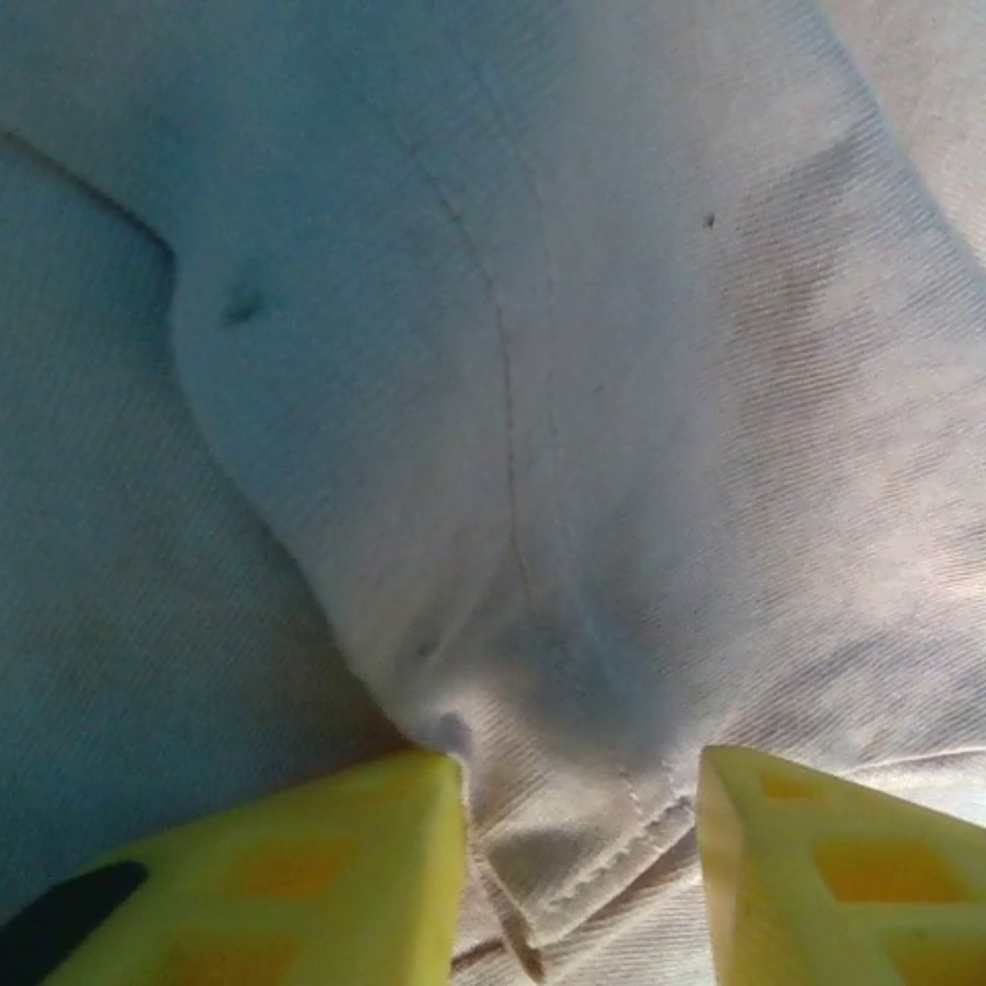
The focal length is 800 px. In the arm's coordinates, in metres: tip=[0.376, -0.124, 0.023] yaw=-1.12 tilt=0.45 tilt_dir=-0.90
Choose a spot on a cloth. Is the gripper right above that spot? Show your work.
Cloth: pixel (687, 374)
Spot straight below the gripper: (555, 745)
Gap right in the picture ≈ 0.018 m
Gap up in the picture ≈ 0.045 m
Picture right, in the arm's axes = (cos(yaw), sin(yaw)) = (cos(-1.12), sin(-1.12)) = (0.436, -0.900)
Picture up, in the arm's axes = (-sin(yaw), cos(yaw)) = (0.900, 0.436)
Move = gap right × picture right + gap up × picture up = 0.018 × (0.436, -0.900) + 0.045 × (0.900, 0.436) = (0.048, 0.003) m
Target = tip + move = (0.376, -0.124) + (0.048, 0.003) = (0.424, -0.121) m
Distance to move = √(0.048² + 0.003²) = 0.048 m
Lined up (within 0.02 m)? 0.048 ≥ 0.02, so no
